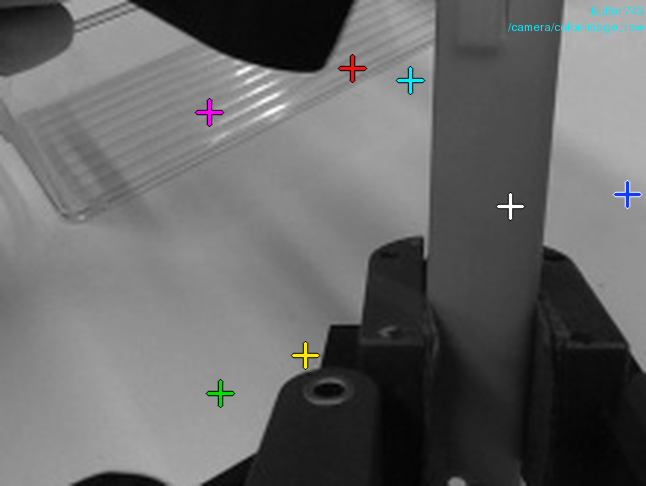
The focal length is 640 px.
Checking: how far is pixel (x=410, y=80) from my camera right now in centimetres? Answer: I'd say 30.8 cm.
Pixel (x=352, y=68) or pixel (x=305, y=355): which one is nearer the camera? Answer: Going with pixel (x=305, y=355).
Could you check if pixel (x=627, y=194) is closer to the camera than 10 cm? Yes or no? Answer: no
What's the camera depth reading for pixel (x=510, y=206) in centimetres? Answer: About 7.4 cm from the camera.
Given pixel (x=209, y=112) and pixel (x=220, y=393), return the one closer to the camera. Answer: Pixel (x=220, y=393).
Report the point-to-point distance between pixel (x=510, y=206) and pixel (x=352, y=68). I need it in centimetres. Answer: Roughly 26.1 cm in a straight line.
